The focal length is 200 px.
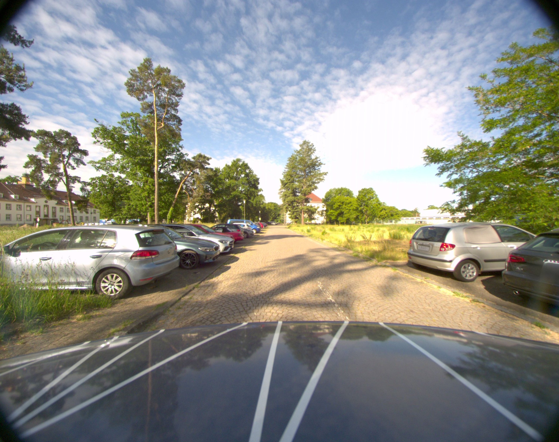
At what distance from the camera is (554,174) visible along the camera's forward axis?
29.4 feet

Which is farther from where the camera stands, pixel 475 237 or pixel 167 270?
pixel 475 237

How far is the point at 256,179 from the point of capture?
75567mm

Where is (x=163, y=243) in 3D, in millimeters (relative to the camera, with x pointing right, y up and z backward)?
(-2916, -510, -4894)

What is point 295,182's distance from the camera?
67.0 m

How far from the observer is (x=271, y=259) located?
28.8ft

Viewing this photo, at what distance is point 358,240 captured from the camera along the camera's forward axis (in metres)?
16.1

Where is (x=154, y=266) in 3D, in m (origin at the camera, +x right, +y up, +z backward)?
(-2.75, -0.95, -4.28)

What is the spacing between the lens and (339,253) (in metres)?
10.6

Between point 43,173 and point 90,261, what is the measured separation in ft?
195

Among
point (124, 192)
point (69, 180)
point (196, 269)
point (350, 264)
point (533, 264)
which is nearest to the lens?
point (533, 264)

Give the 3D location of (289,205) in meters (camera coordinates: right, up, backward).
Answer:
(3.29, 6.48, -70.80)

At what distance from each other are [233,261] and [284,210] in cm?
6443

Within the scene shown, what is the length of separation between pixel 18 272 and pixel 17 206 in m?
116

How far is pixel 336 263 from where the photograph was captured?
25.5ft

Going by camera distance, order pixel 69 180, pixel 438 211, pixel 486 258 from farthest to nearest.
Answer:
1. pixel 69 180
2. pixel 438 211
3. pixel 486 258

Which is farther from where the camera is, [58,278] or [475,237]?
[475,237]

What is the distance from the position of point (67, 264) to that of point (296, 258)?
274 inches

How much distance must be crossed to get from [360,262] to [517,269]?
4775mm

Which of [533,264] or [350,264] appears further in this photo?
[350,264]

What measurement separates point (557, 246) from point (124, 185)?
82.2 meters

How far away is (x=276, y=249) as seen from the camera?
455 inches

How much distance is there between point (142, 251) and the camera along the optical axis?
415cm
